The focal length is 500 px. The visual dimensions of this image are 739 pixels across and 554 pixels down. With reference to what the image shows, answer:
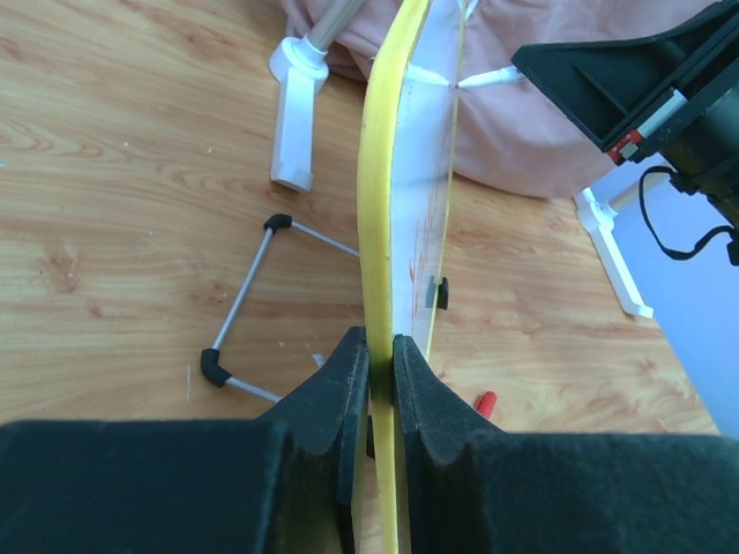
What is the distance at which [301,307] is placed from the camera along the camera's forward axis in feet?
1.22

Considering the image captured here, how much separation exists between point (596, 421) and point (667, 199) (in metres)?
0.49

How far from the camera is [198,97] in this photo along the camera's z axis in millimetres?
431

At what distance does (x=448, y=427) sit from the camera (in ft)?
0.26

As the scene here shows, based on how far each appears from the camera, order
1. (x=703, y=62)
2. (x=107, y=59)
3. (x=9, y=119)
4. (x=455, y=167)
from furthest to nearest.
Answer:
1. (x=455, y=167)
2. (x=107, y=59)
3. (x=9, y=119)
4. (x=703, y=62)

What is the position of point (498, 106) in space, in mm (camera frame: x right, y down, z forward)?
(136, -179, 520)

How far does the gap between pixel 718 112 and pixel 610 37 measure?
23.4 cm

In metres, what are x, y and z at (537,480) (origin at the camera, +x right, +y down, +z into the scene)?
(0.011, 0.013, 0.032)

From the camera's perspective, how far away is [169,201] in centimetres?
35.6

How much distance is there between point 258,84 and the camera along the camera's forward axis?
1.609 ft

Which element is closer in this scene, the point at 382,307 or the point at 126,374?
the point at 382,307

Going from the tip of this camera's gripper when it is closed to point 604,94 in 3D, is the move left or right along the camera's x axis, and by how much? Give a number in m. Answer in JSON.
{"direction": "right", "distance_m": 0.138}

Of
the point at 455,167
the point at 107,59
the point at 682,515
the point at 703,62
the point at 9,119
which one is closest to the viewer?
the point at 682,515

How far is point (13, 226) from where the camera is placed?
286 millimetres

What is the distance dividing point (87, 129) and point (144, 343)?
0.17 m

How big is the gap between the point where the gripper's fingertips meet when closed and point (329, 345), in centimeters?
22.5

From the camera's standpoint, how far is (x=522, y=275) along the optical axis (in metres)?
0.59

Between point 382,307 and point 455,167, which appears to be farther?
point 455,167

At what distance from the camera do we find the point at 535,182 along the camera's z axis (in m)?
0.63

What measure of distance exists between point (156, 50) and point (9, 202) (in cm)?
20.9

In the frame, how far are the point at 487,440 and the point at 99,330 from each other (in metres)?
0.30

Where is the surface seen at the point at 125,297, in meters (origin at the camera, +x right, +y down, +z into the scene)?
(-0.146, 0.012, 0.301)

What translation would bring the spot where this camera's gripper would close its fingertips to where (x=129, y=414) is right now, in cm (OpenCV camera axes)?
(-13.2, 5.4, 11.9)

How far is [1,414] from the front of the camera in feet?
0.78

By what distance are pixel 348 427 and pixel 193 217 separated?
314mm

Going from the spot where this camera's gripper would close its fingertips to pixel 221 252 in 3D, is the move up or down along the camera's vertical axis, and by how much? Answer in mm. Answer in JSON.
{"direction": "up", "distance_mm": 38}

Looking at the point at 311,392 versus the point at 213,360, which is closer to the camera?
the point at 311,392
